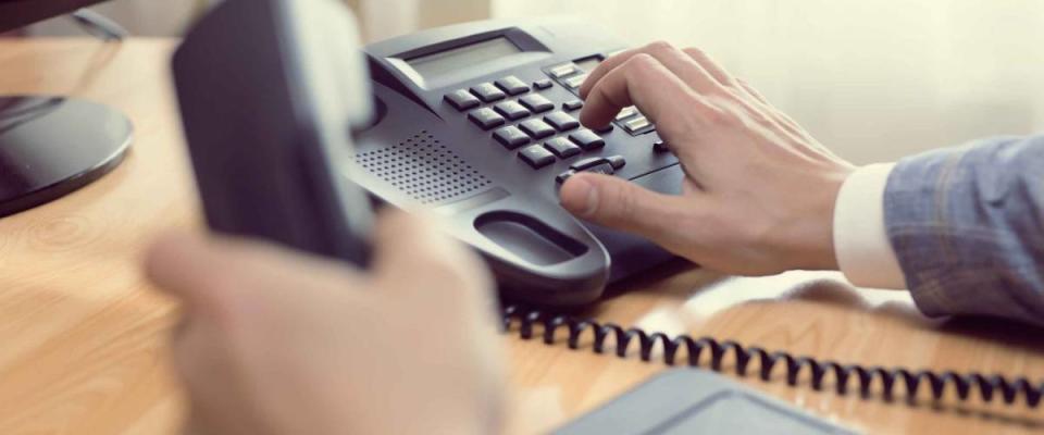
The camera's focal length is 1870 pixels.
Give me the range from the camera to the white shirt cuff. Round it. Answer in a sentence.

In camera coordinates, the white shirt cuff has a depth of 98 cm.

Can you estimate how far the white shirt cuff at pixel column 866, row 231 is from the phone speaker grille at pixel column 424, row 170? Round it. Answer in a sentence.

A string stretched from the phone speaker grille at pixel column 424, row 170 to the white shirt cuff at pixel column 866, row 231 would measure 24 cm.

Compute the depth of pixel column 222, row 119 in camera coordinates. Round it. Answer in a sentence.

The distance from the camera to pixel column 222, row 119 is 72 cm.

